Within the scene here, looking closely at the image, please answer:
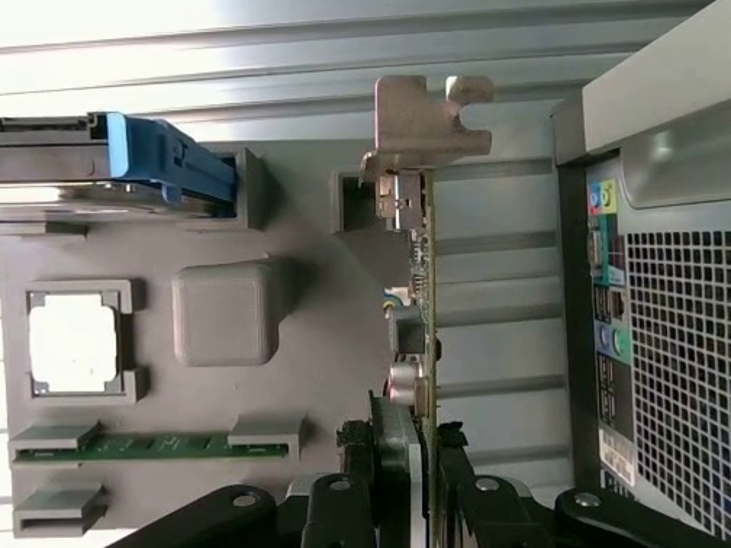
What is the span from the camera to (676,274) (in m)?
0.216

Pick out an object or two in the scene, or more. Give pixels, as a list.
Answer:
- upright gpu (419,266)

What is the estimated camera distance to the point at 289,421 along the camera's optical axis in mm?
307

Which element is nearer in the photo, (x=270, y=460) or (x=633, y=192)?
(x=633, y=192)

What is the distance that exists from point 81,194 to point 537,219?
228 millimetres

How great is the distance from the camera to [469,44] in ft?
1.000

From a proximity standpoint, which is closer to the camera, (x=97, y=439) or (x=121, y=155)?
(x=121, y=155)

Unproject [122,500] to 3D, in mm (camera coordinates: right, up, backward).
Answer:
(-133, -124, -311)

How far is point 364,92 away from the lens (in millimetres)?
306

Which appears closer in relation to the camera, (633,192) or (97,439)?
(633,192)

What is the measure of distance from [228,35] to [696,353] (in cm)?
26.9

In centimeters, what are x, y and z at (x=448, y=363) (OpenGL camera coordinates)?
(4.6, -4.9, -31.5)

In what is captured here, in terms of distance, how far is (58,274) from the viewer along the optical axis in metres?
0.303

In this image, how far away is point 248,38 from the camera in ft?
0.999

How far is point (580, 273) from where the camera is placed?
0.293m

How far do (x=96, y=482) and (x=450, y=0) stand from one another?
0.323 m

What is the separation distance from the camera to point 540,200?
309 mm

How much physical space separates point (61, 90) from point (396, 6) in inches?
7.33
